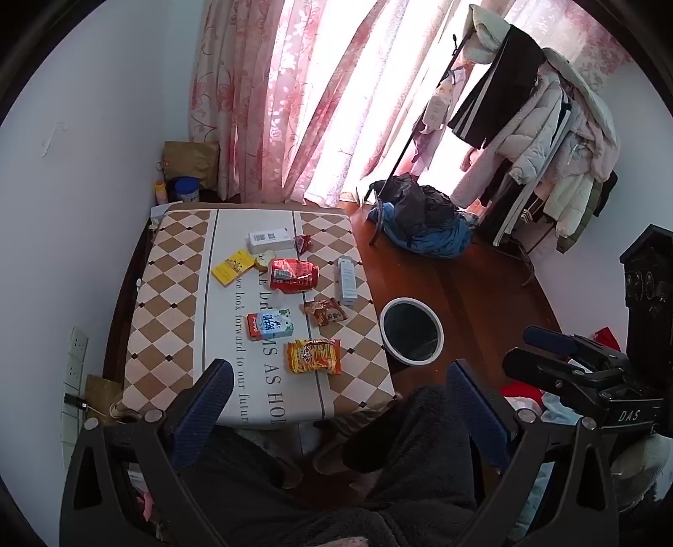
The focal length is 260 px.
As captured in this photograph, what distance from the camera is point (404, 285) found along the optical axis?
1328 mm

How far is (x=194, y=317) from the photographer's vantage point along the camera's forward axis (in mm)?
488

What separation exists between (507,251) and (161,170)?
101.43 inches

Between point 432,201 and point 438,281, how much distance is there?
460 millimetres

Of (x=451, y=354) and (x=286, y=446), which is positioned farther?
(x=451, y=354)

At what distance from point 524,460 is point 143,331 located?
605 mm

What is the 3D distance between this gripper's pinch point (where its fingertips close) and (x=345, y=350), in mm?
431

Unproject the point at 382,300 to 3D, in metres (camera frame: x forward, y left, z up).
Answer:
(1.230, -0.213, -0.069)

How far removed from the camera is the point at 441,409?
45.2cm

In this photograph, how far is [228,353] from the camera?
0.471m

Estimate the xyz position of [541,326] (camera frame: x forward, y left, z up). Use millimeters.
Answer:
(1527, -1561, -309)

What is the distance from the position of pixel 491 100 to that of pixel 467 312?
113.8 cm

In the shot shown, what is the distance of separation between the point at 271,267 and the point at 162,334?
0.930 feet

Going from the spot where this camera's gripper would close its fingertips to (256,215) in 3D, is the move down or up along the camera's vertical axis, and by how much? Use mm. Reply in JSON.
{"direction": "up", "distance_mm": 237}

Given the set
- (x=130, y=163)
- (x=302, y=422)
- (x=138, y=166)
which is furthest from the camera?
(x=138, y=166)

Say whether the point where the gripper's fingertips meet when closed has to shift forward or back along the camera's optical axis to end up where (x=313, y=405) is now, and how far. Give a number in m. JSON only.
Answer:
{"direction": "forward", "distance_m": 0.333}

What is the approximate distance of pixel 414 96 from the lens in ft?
3.221

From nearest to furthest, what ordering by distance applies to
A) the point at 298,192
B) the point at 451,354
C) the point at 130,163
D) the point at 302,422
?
the point at 302,422, the point at 130,163, the point at 451,354, the point at 298,192

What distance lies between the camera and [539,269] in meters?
1.734

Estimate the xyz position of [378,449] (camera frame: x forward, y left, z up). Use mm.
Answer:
(505, -93, -375)

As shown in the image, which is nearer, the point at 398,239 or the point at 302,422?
the point at 302,422

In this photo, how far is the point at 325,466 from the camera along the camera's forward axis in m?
0.705

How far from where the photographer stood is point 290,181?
1243mm

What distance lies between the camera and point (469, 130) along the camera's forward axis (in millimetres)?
941

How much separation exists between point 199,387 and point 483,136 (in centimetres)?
136.7

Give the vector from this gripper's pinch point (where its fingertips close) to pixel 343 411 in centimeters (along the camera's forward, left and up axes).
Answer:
(34.3, -1.1, -21.5)

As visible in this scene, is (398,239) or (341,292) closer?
(341,292)
